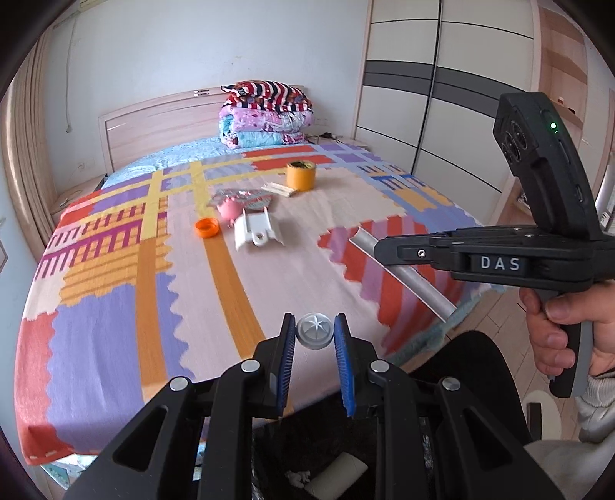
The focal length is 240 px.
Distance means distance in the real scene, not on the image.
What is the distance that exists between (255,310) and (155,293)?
10.8cm

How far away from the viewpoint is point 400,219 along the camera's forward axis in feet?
1.121

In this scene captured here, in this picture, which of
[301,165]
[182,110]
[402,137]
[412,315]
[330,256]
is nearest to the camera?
[412,315]

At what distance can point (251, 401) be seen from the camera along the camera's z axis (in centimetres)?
6.5

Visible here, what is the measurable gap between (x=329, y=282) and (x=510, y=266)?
175 mm

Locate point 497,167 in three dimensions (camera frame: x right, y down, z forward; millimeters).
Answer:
(1284, -667, 1171)

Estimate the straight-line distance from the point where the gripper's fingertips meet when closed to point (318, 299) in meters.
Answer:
0.087

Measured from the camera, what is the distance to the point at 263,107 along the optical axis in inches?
52.92

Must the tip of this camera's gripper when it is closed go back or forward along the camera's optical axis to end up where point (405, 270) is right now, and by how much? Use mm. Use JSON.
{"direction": "forward", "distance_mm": 30}

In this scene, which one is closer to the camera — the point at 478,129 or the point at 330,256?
the point at 330,256

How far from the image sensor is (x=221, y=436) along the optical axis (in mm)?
45

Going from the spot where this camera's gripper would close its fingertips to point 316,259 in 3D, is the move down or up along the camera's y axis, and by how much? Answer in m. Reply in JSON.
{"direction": "up", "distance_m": 0.038}

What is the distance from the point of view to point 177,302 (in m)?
0.194

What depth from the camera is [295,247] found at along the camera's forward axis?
10.56 inches

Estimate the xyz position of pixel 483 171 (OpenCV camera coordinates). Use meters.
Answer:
(1.224, -0.663, 1.285)

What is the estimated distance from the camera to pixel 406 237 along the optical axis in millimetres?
153

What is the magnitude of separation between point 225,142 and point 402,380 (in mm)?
1872

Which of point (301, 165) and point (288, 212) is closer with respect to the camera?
point (288, 212)

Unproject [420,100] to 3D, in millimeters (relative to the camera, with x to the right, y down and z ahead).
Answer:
(892, -1354, 1479)

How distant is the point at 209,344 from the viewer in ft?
0.556

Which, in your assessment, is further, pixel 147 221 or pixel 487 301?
pixel 487 301

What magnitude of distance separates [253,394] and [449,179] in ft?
6.499

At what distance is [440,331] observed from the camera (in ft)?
1.768

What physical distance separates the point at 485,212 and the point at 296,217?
1696 mm

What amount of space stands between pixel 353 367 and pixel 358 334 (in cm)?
12.5

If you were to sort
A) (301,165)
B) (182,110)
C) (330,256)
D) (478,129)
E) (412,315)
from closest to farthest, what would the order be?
(412,315) < (330,256) < (301,165) < (478,129) < (182,110)

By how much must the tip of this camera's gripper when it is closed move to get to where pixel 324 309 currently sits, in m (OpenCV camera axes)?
(0.010, 0.007, 0.079)
